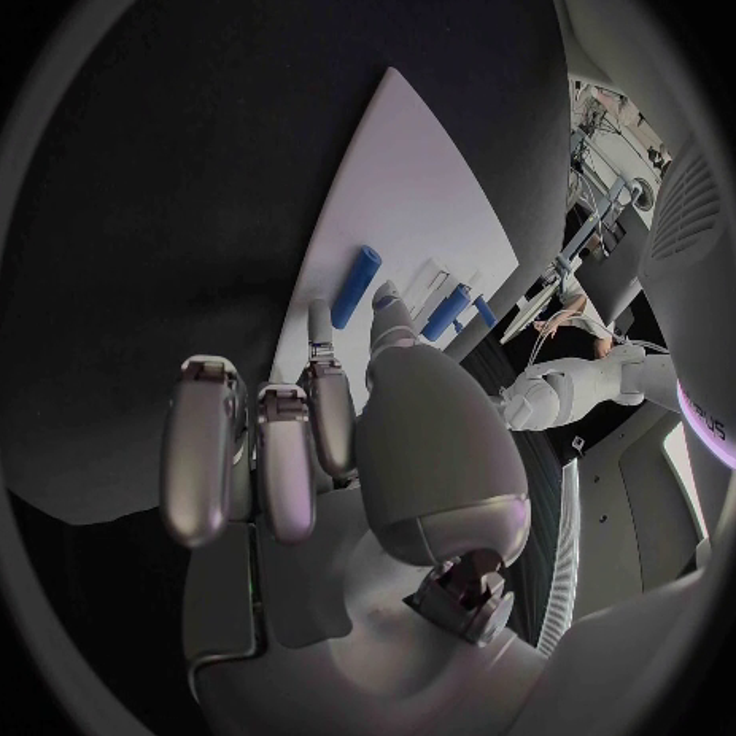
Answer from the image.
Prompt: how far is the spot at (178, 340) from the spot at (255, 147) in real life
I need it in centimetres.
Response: about 10.3 cm

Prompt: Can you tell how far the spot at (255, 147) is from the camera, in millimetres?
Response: about 61 mm

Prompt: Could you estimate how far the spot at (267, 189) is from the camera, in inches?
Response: about 3.1 in

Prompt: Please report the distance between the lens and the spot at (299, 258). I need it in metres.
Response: about 0.115 m

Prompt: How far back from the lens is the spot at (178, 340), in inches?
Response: about 4.0 in

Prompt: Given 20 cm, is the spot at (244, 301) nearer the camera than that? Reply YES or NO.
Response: YES

